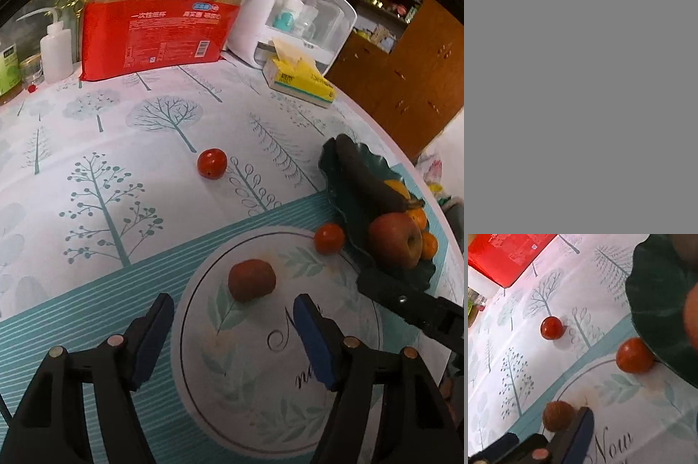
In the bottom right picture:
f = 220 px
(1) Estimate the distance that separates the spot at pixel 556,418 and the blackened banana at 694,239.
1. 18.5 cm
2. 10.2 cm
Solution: 1
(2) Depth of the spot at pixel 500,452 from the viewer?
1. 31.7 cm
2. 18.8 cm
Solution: 2
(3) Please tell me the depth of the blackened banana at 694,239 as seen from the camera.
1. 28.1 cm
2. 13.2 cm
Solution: 2
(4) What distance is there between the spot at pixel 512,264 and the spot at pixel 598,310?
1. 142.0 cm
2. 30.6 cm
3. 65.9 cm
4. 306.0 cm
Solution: 2
